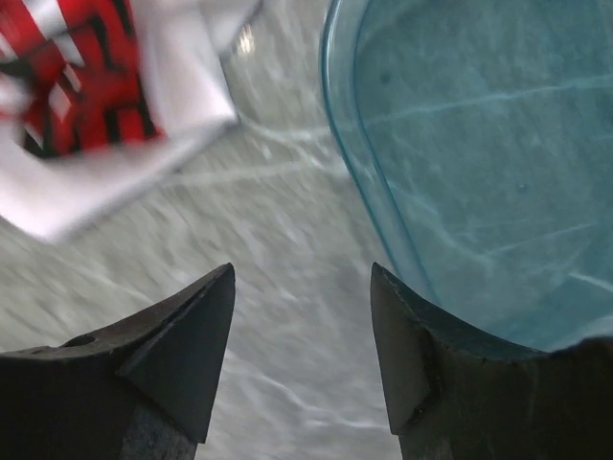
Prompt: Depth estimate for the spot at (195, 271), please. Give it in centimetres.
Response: It's about 26.8 centimetres away.

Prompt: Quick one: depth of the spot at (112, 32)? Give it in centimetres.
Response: It's roughly 15.3 centimetres from the lens.

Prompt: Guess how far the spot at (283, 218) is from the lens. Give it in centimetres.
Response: That's 26.7 centimetres.

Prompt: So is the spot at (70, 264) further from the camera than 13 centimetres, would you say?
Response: yes

